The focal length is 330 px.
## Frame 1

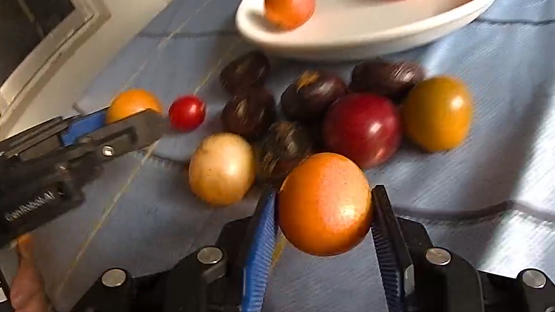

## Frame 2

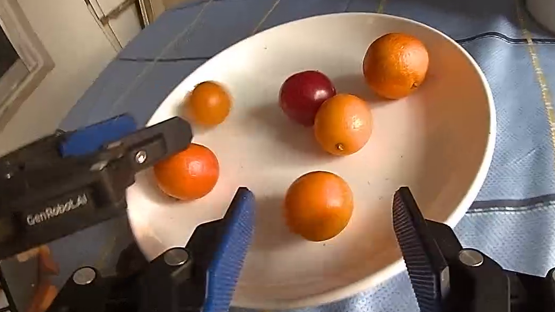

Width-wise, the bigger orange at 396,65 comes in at five centimetres.
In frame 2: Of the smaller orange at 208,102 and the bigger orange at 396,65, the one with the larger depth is the smaller orange.
